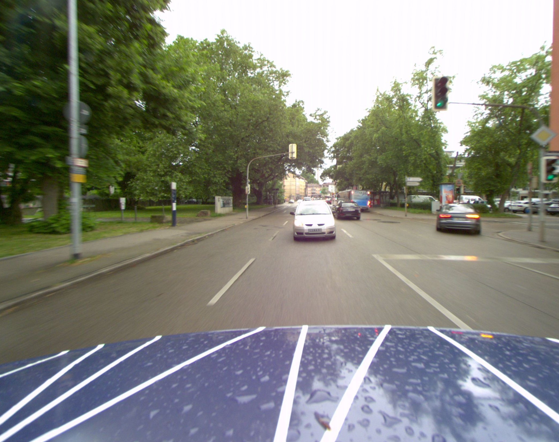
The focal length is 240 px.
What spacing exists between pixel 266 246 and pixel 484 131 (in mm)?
26049

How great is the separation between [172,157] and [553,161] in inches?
1126

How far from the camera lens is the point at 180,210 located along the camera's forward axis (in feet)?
107

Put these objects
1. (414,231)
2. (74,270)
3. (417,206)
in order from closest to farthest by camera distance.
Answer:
(74,270)
(414,231)
(417,206)

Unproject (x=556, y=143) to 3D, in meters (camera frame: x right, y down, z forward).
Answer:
(12.24, -3.40, 9.24)

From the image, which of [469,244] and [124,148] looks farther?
[124,148]

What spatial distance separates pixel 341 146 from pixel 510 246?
4682 cm

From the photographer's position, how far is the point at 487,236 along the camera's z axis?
1105 cm

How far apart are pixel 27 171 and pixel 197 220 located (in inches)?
428

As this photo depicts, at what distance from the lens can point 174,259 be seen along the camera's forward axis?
321 inches

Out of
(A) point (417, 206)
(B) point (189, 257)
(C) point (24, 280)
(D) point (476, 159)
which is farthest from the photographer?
(A) point (417, 206)

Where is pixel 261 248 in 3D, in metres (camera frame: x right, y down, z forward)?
(-0.57, 0.98, 9.04)

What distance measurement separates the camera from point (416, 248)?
8.04 metres

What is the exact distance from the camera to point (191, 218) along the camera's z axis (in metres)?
21.9

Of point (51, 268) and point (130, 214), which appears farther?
point (130, 214)

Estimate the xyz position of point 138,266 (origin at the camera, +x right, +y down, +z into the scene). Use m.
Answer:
(-3.88, 1.23, 7.52)

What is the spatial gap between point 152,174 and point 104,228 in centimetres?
1266

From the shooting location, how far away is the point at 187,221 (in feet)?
64.2

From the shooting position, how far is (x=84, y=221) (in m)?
11.4

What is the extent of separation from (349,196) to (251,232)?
69.0 feet

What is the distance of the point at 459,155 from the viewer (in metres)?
22.5

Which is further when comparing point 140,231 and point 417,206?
point 417,206

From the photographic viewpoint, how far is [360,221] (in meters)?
17.6
